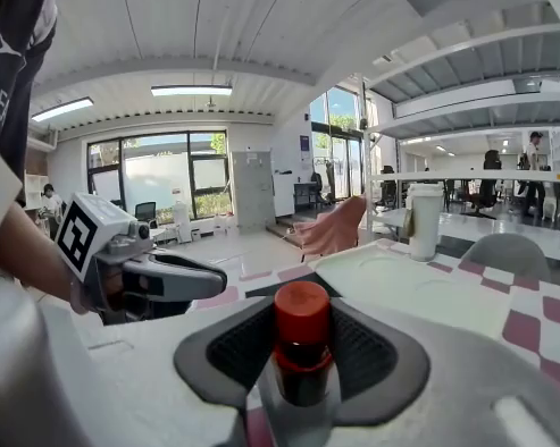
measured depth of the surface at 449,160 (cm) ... 572.2
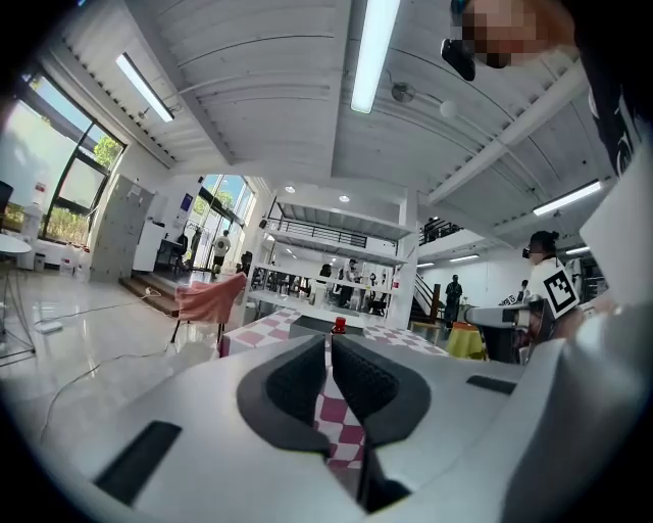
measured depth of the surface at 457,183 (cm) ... 173.0
